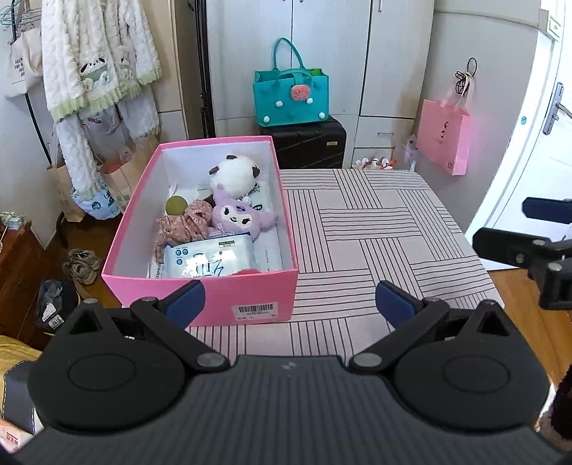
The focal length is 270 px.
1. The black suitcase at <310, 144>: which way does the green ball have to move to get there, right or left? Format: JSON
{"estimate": "right"}
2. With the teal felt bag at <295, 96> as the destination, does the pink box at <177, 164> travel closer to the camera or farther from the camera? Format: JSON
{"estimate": "farther"}
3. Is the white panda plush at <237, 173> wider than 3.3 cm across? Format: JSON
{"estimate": true}
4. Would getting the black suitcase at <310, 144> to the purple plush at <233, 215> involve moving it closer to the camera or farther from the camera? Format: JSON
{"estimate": "closer"}
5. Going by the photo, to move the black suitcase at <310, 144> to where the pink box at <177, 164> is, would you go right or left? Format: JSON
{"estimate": "left"}
